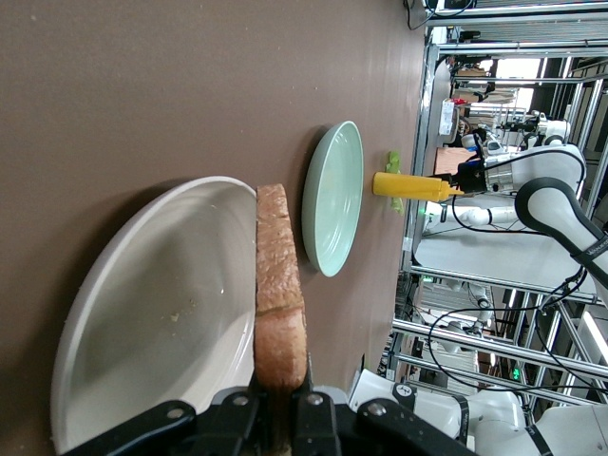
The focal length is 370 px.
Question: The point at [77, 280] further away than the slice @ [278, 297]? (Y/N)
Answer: Y

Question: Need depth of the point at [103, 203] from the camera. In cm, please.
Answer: 17.9 cm

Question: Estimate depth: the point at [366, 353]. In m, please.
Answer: 1.038 m

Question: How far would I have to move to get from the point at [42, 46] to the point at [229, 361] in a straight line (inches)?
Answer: 9.3 in

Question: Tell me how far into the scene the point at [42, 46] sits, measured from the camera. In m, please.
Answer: 0.144 m

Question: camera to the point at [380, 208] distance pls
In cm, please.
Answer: 91.4 cm

